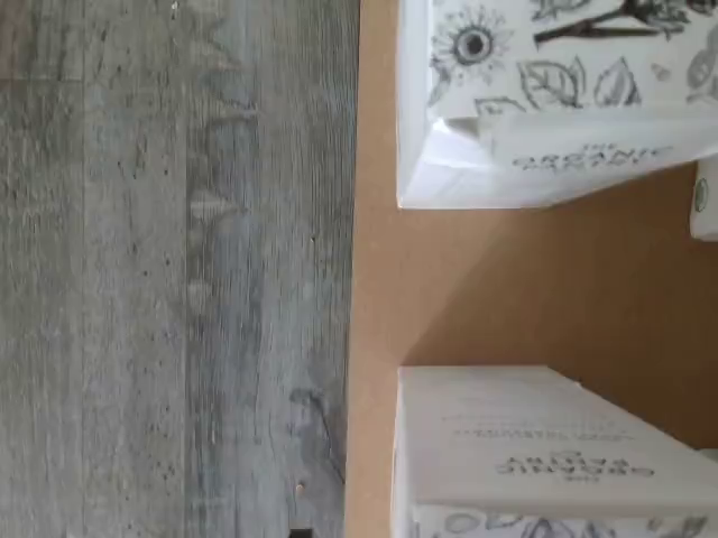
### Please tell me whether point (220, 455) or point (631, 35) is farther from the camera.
Point (220, 455)

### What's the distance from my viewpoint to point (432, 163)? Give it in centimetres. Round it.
16 cm

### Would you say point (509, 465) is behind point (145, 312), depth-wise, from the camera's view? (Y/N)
N

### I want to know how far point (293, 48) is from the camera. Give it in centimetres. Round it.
37 cm

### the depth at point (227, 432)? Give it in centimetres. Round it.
37 cm

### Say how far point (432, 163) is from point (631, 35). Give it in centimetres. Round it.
6 cm

